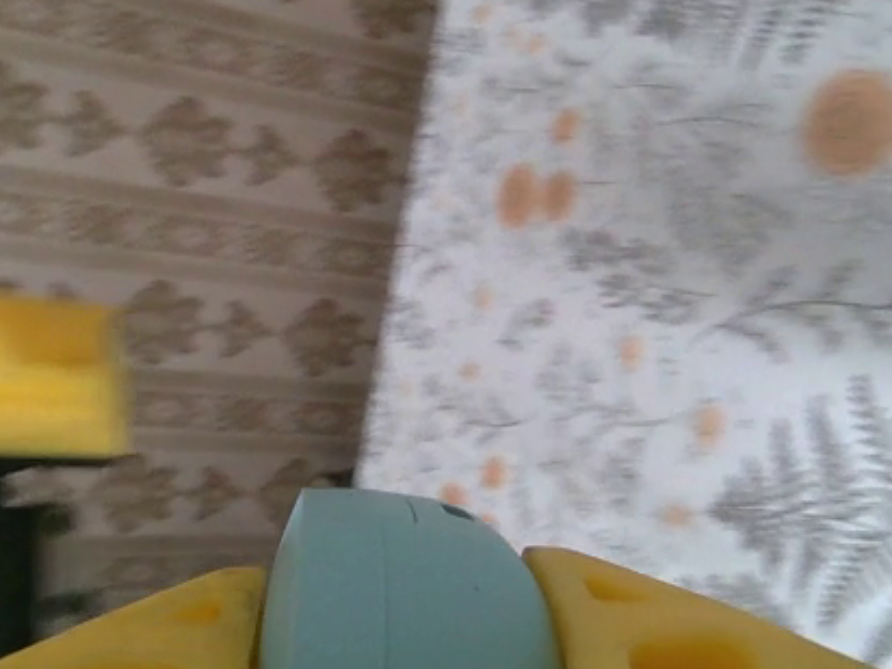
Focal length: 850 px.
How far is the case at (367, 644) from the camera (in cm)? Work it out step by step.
Real span: about 2.5 cm
Edges: (260, 644), (555, 644)
Span in pixels = 555 - 260 = 295 px
Distance from the camera = focal length * real span / span in pixels = 850 * 2.5 / 295 = 7.2 cm
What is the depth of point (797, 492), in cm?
31.2
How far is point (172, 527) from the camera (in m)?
0.697
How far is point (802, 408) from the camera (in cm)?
31.4
